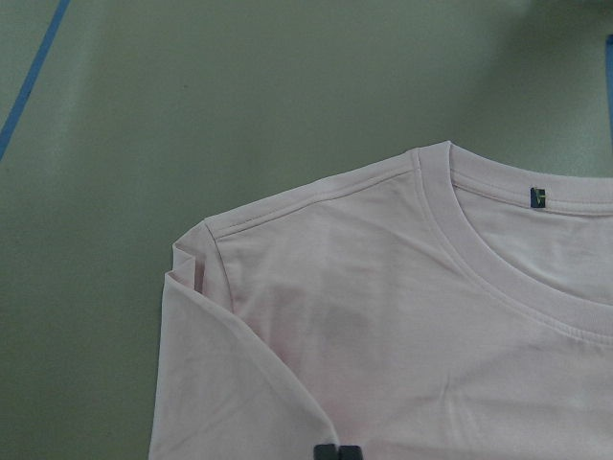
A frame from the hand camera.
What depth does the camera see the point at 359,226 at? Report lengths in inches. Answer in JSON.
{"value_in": 10.2}
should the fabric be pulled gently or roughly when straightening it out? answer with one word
gently
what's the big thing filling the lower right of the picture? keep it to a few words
a pale pink t-shirt
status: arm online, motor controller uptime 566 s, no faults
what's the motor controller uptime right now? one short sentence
the motor controller uptime is 566 s.
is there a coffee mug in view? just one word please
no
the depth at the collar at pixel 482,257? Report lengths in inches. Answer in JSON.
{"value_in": 9.7}
